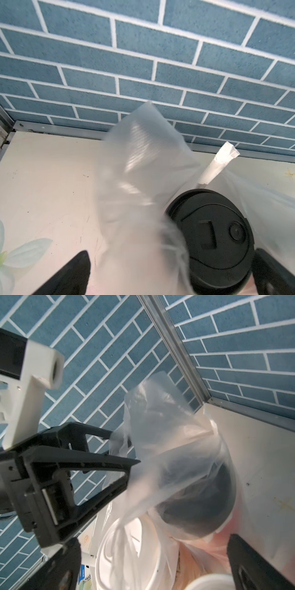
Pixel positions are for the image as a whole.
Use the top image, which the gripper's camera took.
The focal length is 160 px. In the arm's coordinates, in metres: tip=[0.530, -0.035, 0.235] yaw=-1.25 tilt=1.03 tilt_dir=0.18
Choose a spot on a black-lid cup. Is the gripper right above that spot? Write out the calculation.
Black-lid cup: at (211, 234)
Spot straight below the gripper: (142, 261)
Offset right in the image ≈ 0.045 m
Offset up in the image ≈ 0.015 m
Image right, in the arm's axes = (cos(yaw), sin(yaw)) = (cos(-1.25), sin(-1.25)) = (0.315, -0.949)
Image up, in the arm's axes = (-sin(yaw), cos(yaw)) = (0.949, 0.315)
Move = offset right × image right + offset up × image up = 0.045 × (0.315, -0.949) + 0.015 × (0.949, 0.315) = (0.028, -0.038) m
New position = tip + move = (0.530, -0.035) + (0.028, -0.038) = (0.558, -0.073) m
Length of the move = √(0.028² + (-0.038)²) = 0.047 m
Lined up (within 0.02 m)? 0.047 ≥ 0.02, so no
